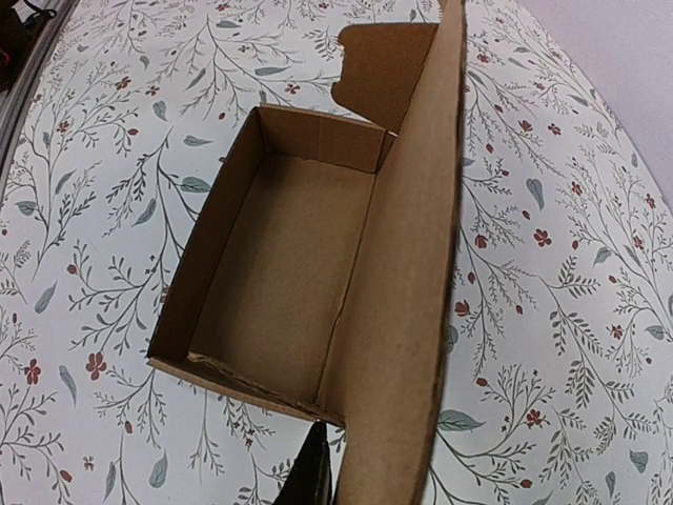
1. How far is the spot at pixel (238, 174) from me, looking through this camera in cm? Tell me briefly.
I'd say 22.5cm.
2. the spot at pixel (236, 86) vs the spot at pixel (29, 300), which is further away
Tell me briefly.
The spot at pixel (236, 86) is deeper.
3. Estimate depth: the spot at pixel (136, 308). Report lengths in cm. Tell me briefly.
I'd estimate 21.7cm.
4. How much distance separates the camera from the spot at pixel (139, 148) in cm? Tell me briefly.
The spot at pixel (139, 148) sits about 26.7cm away.
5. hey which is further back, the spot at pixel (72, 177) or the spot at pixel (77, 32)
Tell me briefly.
It would be the spot at pixel (77, 32).
